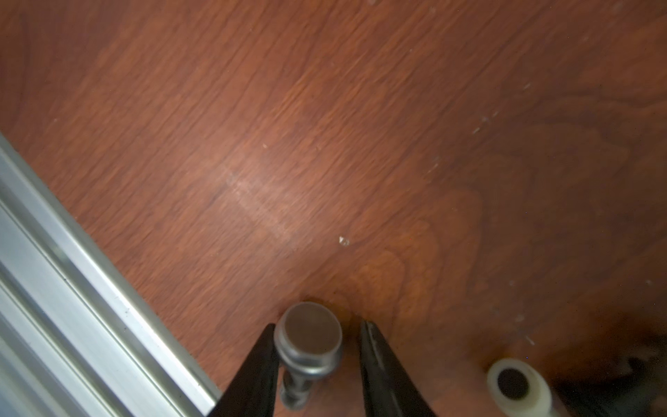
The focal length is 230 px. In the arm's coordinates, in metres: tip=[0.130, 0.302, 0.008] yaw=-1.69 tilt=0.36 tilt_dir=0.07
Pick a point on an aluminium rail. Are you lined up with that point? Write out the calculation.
Aluminium rail: pixel (72, 289)
Where the gripper would land: (324, 339)
Gap right in the image ≈ -0.119 m
Gap up in the image ≈ 0.011 m
Image right, in the arm's axes = (cos(yaw), sin(yaw)) = (cos(-1.69), sin(-1.69)) = (-0.119, -0.993)
Image up, in the arm's axes = (-sin(yaw), cos(yaw)) = (0.993, -0.119)
Move = gap right * image right + gap up * image up = -0.119 * (-0.119, -0.993) + 0.011 * (0.993, -0.119) = (0.025, 0.117) m
New position = tip + move = (0.130, 0.302) + (0.025, 0.117) = (0.155, 0.419) m
Length of the move = sqrt(0.025^2 + 0.117^2) = 0.120 m
Lined up (within 0.02 m)? 0.120 >= 0.02, so no
